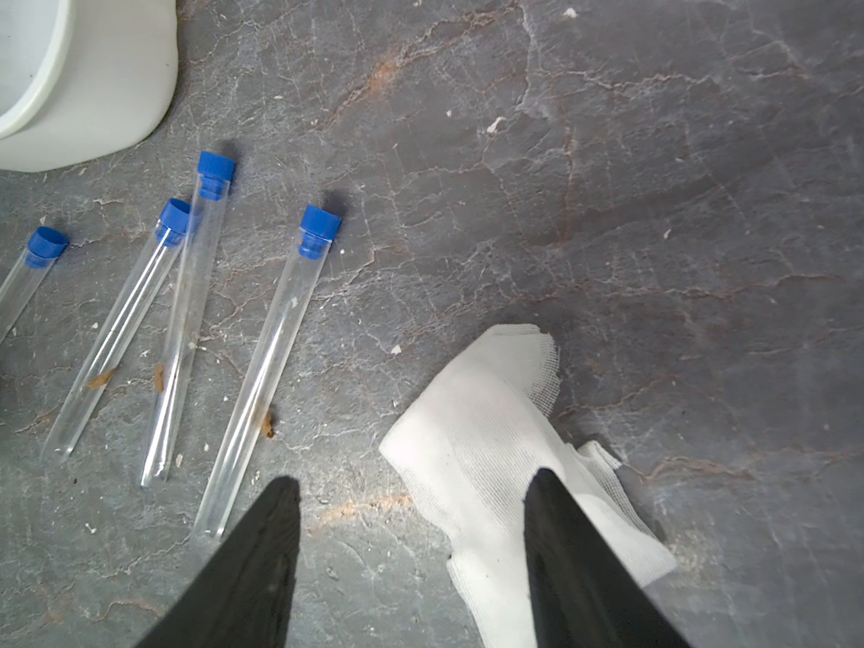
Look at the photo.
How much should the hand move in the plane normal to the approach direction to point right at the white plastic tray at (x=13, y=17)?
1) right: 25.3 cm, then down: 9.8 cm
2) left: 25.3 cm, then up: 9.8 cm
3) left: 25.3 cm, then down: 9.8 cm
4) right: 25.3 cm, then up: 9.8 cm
2)
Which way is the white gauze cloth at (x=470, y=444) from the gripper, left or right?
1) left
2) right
2)
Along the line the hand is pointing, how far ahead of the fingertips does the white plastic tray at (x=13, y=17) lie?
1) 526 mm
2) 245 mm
2)
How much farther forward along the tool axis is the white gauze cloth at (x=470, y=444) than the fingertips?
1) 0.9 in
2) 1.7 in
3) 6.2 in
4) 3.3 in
2)
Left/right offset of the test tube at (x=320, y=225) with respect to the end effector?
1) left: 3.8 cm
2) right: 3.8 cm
1)
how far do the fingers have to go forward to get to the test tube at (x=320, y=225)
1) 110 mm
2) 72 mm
1)
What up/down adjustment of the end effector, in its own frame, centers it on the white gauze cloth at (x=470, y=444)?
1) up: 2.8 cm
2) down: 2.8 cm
2)
